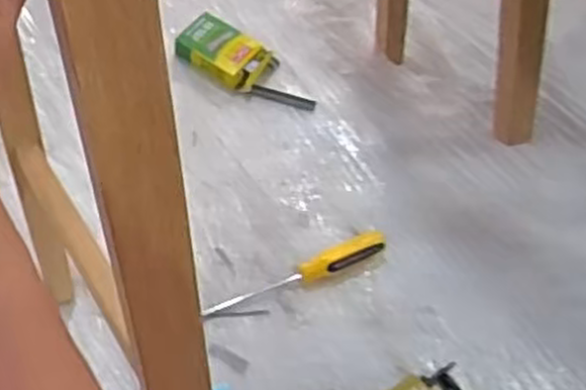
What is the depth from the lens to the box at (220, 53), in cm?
115.7
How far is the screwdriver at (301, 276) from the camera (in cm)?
94.5
